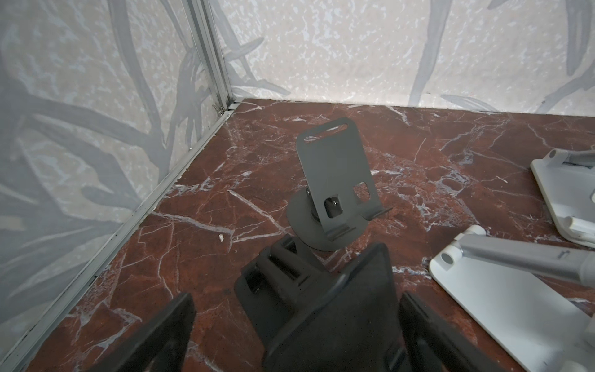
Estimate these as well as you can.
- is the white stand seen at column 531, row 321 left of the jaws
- no
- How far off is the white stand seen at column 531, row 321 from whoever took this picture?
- around 14.5 cm
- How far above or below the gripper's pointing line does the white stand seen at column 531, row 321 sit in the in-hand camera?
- 5.6 cm down
